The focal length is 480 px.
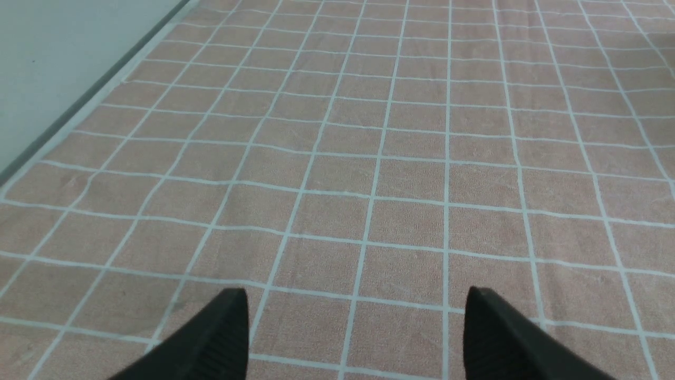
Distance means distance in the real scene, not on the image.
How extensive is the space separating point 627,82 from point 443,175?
0.697ft

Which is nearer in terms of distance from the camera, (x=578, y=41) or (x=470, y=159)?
(x=470, y=159)

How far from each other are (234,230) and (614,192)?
243 mm

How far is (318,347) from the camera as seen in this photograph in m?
0.23

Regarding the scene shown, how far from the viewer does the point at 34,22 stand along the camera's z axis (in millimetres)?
385

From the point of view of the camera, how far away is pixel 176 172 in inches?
13.02

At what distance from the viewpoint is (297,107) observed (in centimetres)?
38.9

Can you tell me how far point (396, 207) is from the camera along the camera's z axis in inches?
11.88

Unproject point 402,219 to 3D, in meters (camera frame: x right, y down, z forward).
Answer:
(0.038, 0.014, 0.294)

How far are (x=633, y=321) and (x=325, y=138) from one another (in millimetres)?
224

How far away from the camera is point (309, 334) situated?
0.24 metres

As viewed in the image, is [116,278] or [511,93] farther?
[511,93]

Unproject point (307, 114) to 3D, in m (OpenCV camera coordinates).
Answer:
(-0.027, -0.065, 0.381)

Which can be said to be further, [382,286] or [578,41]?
[578,41]

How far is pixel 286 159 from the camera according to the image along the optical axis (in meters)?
0.34

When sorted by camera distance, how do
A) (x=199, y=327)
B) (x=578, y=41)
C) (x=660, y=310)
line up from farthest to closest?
(x=578, y=41), (x=660, y=310), (x=199, y=327)

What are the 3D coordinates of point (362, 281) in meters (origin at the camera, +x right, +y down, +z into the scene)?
(0.012, 0.047, 0.260)

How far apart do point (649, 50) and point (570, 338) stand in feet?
1.14

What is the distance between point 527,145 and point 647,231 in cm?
9.7

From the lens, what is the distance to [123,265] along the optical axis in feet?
0.89

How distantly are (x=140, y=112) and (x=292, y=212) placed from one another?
176mm

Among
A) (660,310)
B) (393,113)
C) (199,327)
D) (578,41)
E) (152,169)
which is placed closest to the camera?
(199,327)

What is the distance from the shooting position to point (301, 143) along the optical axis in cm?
35.3
